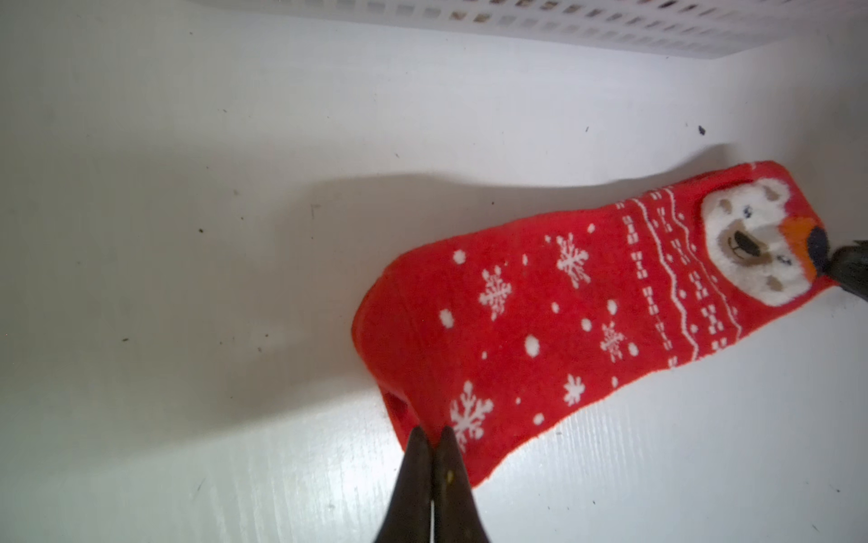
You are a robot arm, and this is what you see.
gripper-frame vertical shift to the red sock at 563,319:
0.7 centimeters up
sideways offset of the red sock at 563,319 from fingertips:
5.9 centimeters right
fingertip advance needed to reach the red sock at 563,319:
5.0 centimeters
